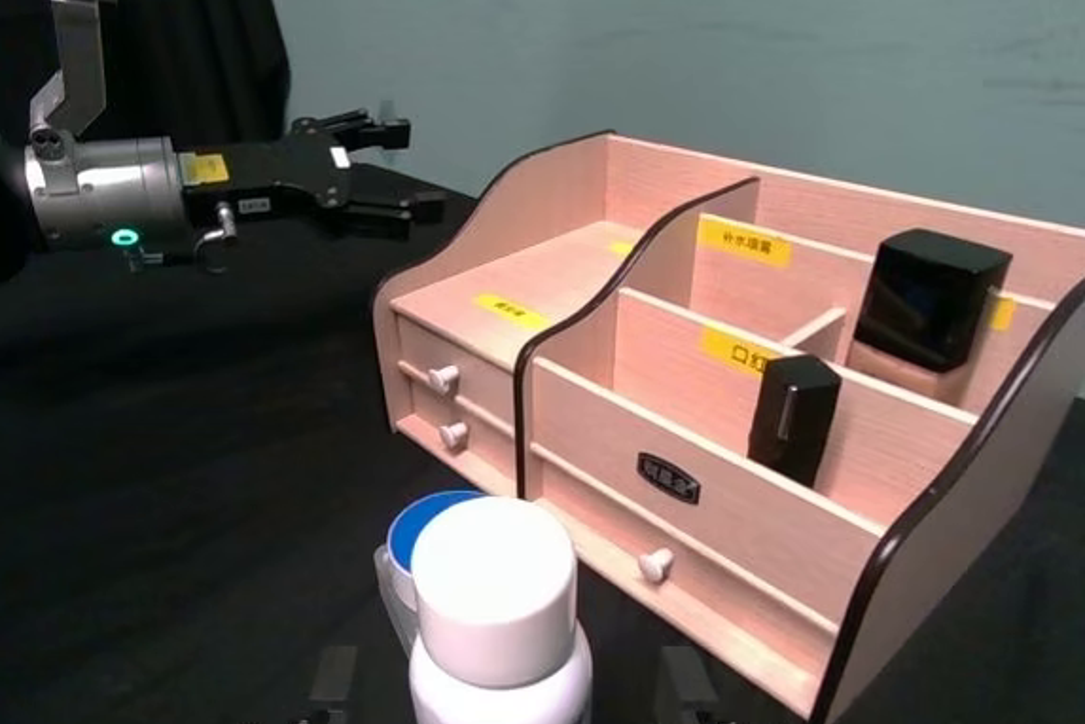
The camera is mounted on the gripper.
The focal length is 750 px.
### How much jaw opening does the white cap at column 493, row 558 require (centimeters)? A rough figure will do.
3 cm

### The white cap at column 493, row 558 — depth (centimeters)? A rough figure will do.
15 cm

